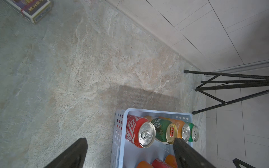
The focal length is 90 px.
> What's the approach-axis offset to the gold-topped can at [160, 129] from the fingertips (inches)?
4.8 in
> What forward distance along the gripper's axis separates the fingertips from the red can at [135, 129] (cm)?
8.5 cm
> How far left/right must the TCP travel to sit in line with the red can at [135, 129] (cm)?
1.1 cm to the right
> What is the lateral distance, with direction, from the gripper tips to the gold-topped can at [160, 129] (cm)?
8.2 cm to the right
